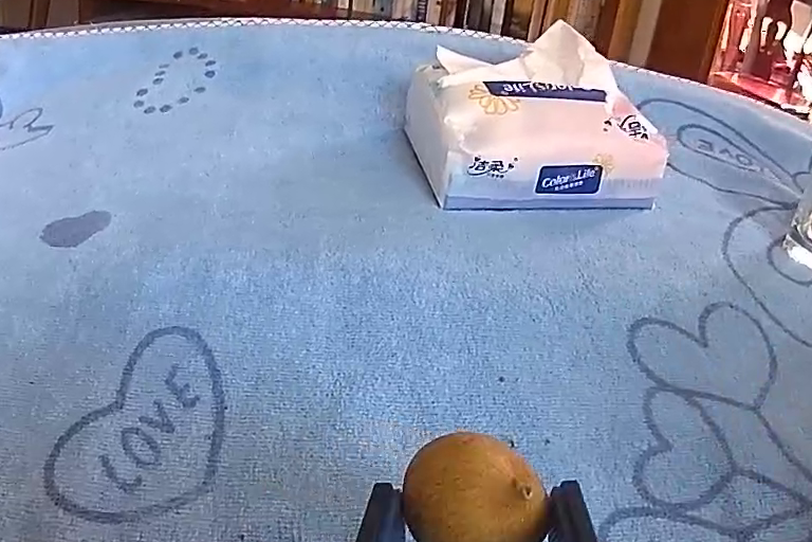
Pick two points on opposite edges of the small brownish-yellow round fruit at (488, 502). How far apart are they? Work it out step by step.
Actual size ≈ 2.6 cm
Edges: (403, 502), (548, 502)
Apparent size = 548 - 403 = 145 px
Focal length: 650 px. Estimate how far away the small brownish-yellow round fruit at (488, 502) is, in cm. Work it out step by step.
Depth = focal length · actual size / apparent size = 650 · 2.6 / 145 = 11.7 cm
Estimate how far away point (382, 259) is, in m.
0.273
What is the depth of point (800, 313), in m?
0.299
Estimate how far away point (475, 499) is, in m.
0.110
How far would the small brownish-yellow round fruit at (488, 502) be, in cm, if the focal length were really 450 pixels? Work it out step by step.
Depth = focal length · actual size / apparent size = 450 · 2.6 / 145 = 8.1 cm
